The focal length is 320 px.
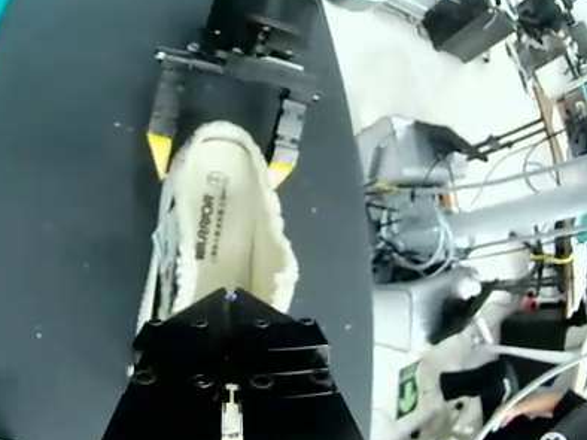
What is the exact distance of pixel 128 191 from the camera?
234 millimetres

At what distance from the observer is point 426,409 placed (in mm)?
1396

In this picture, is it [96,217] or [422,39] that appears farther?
[422,39]

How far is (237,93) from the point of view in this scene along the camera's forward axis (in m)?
0.293

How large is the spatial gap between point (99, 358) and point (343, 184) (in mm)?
291

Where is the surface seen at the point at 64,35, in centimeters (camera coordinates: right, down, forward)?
(-22.2, -18.3, 21.1)

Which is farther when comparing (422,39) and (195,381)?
(422,39)

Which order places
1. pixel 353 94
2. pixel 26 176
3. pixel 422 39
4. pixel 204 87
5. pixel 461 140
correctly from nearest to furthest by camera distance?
1. pixel 26 176
2. pixel 204 87
3. pixel 461 140
4. pixel 353 94
5. pixel 422 39

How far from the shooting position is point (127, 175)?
235 millimetres

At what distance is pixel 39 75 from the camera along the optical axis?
198 mm

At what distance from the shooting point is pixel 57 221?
0.202 meters

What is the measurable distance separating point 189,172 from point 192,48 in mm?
100

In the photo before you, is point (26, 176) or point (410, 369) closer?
point (26, 176)

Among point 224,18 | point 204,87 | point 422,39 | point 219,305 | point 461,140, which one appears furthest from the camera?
point 422,39

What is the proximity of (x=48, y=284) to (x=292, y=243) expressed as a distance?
8.69 inches

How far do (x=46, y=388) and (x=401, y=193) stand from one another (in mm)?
1075

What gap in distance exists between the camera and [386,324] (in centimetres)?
101.6

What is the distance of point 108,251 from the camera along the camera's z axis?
0.221 m

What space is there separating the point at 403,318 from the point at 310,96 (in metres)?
0.901

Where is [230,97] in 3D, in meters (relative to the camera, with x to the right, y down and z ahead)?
(-0.060, -0.120, 0.289)

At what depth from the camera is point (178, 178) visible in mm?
212

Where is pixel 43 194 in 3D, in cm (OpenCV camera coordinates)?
(-20.1, -1.5, 19.8)

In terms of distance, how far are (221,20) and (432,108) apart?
6.009 ft
